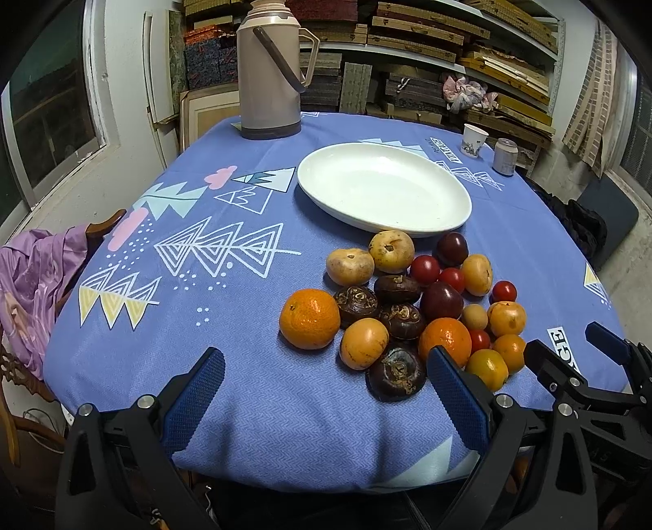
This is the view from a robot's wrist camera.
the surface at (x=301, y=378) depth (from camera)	7.1 inches
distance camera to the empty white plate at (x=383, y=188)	14.3 inches
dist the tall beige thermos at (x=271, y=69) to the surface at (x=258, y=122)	5.3 inches
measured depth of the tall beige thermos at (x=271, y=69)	15.5 inches
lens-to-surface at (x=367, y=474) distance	5.2 inches
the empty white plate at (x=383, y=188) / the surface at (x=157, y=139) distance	60.3 inches
